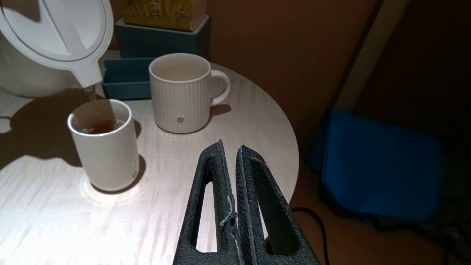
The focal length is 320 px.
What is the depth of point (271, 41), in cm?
72.2
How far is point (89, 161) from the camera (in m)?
0.371
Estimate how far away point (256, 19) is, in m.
0.686
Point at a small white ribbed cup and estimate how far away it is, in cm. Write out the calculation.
Location: (178, 103)
Endpoints: (187, 53), (194, 131)
Size in the image = sqrt((194 - 187)**2 + (131 - 53)**2) = 78 px
True size ~ 12.2 cm
Distance = focal length * true size / size in the image = 320 * 12.2 / 78 = 50.1 cm
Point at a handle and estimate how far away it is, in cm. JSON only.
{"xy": [225, 92], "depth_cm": 50.3}
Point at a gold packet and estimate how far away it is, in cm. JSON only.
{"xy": [160, 12], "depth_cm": 56.1}
